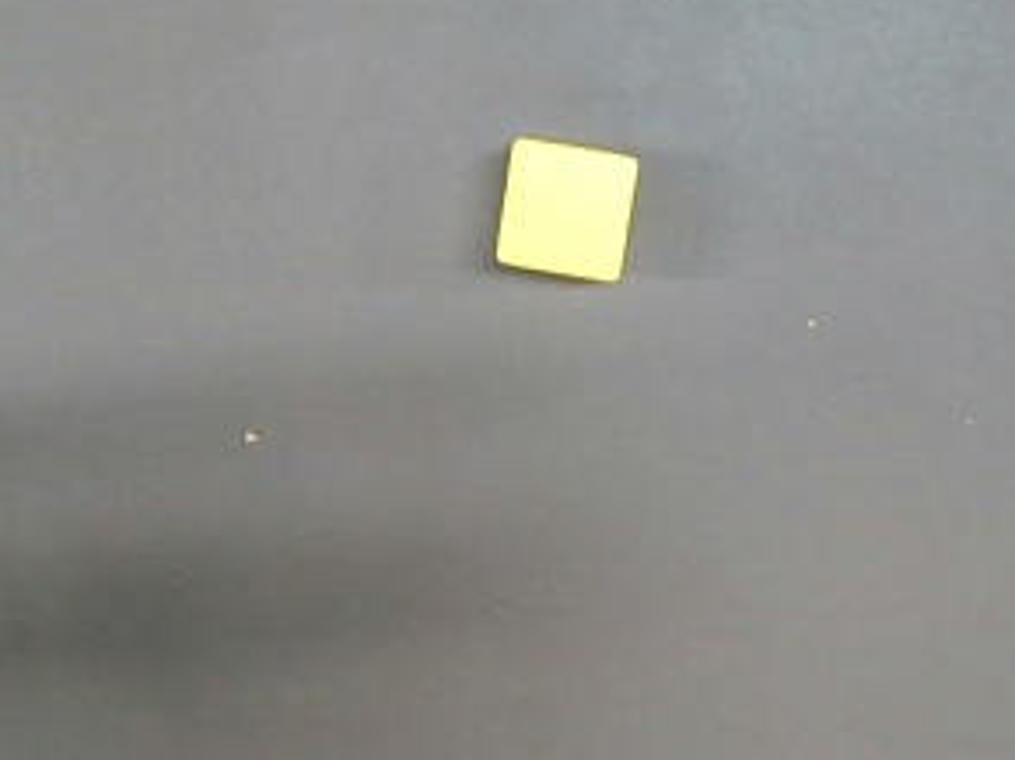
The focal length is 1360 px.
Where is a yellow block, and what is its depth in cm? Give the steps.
Position in the image: (565, 225)
Opposite edges: (557, 271), (577, 147)
Span in pixels = √((577 − 557)² + (271 − 147)²) = 126 px
Real span ≈ 4.9 cm
Depth = focal length × real span ÷ span in pixels = 1360 × 4.9 ÷ 126 = 52.9 cm
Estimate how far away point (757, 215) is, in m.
0.574
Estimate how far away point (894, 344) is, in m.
0.582
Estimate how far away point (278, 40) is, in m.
0.562
